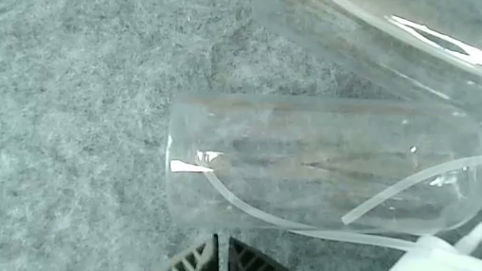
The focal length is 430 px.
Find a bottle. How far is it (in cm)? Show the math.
Pixel: (265, 160)
Edge pixels: (352, 229), (357, 99)
Apparent span = √((357 − 352)² + (229 − 99)²) = 130 px
Actual span ≈ 4.7 cm
Distance from the camera = focal length × actual span ÷ apparent span = 430 × 4.7 ÷ 130 = 15.5 cm
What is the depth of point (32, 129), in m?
0.176
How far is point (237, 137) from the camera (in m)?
0.154
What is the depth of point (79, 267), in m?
0.163
